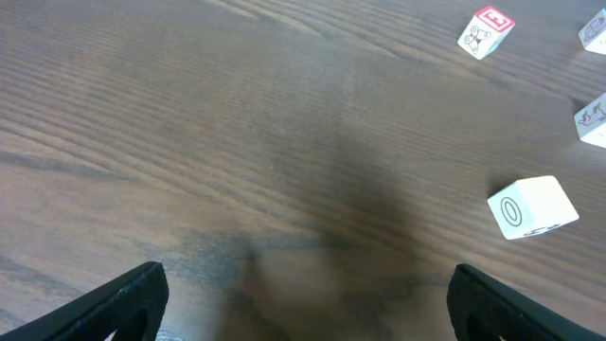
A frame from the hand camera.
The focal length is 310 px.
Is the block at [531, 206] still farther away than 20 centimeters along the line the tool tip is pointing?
No.
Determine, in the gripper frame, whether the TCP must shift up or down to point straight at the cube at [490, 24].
up
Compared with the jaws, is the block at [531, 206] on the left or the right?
right
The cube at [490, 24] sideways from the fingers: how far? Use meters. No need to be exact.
right: 0.17
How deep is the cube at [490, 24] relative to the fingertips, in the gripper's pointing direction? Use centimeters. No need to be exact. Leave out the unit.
23
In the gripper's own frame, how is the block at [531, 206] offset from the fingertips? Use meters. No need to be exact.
right: 0.14, down: 0.03 and forward: 0.09
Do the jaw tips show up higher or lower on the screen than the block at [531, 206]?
Lower.
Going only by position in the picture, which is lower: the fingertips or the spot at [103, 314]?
The spot at [103, 314].
